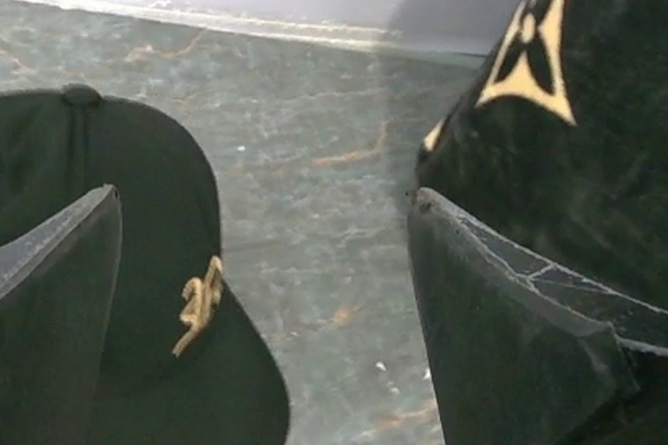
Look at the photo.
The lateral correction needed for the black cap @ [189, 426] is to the left.
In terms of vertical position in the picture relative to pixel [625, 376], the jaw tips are further up.
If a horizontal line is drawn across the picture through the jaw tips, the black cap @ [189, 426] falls below it.
